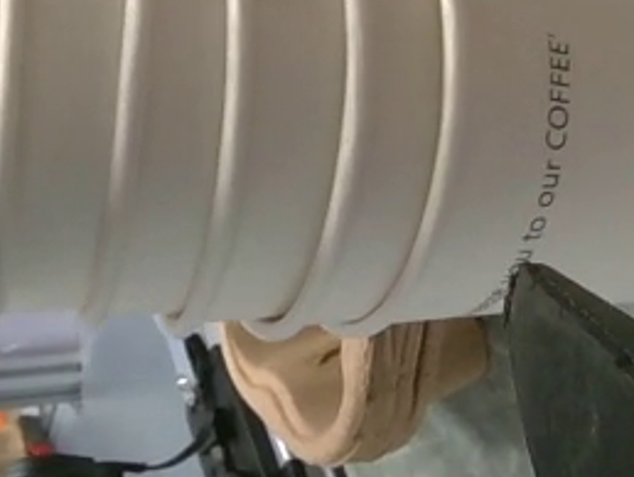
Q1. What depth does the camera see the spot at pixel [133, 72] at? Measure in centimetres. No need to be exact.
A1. Roughly 13 centimetres.

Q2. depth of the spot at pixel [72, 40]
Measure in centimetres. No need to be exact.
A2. Roughly 13 centimetres.

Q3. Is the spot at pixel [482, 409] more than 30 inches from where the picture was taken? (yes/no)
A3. No.

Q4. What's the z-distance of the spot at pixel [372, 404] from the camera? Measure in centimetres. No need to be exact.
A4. Roughly 29 centimetres.

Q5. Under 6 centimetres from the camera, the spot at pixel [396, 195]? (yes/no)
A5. No.

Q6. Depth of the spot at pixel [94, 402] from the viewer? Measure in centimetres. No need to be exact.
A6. Roughly 77 centimetres.

